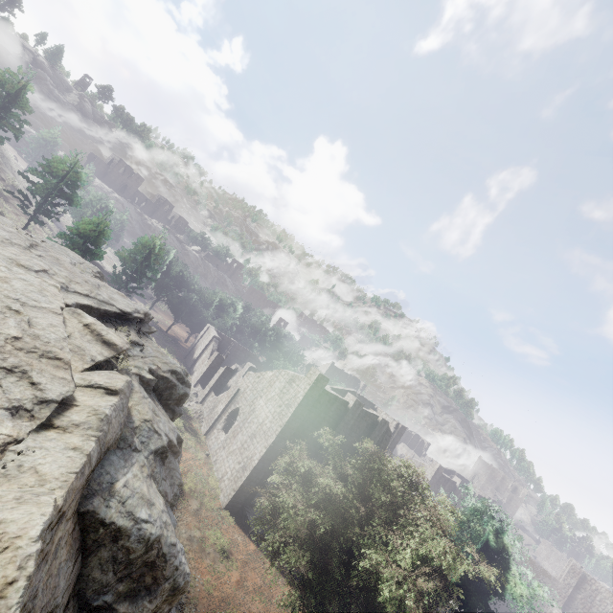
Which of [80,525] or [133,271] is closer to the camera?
[80,525]

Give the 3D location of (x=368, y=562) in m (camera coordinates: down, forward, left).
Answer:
(9.34, 11.17, -2.25)

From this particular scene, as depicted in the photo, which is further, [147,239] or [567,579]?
[567,579]

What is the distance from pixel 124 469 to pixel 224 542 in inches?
755

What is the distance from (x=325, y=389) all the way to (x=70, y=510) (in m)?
22.4

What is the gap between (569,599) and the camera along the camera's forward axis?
145 ft

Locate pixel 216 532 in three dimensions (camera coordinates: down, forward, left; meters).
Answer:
(15.17, 20.61, 6.02)

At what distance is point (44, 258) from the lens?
10133 mm

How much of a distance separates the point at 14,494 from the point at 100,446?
2180 mm

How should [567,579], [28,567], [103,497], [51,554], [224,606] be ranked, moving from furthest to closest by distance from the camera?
[567,579] > [224,606] > [103,497] > [51,554] > [28,567]

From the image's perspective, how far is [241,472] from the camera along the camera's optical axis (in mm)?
24406

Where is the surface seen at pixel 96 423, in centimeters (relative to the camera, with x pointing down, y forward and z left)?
(199, 521, 357)

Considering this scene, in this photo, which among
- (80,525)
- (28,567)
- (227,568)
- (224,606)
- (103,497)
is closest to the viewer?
(28,567)

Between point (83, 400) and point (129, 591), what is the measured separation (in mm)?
3243

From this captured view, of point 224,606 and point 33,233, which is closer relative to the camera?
point 224,606

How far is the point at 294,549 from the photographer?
44.2 ft

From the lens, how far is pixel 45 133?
63719 millimetres

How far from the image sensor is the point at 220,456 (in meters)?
28.1

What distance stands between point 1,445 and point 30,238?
9.63m

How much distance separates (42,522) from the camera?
2.89m

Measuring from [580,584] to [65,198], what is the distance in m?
84.9

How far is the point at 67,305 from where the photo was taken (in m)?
8.70

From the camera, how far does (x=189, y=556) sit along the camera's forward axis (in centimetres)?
1747
